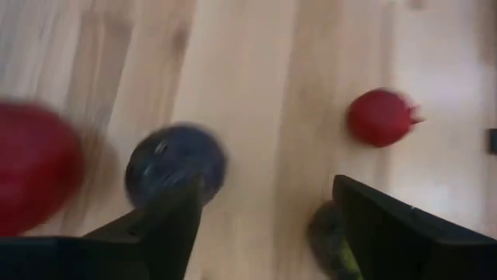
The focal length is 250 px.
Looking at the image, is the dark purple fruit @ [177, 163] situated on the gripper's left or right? left
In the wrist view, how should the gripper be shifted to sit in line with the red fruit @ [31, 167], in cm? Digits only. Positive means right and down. (-12.2, 0.0)
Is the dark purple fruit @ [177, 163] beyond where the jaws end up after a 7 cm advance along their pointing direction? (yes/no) no
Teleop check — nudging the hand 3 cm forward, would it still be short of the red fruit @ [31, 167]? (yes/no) no
